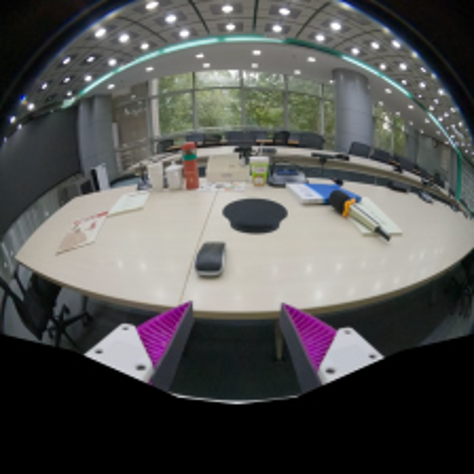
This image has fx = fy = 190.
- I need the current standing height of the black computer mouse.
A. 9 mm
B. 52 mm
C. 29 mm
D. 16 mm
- C. 29 mm
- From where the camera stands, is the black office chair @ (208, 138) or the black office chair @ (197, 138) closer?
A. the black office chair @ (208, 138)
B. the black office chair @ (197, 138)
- A. the black office chair @ (208, 138)
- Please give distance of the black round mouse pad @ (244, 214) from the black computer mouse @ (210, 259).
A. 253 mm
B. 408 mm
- A. 253 mm
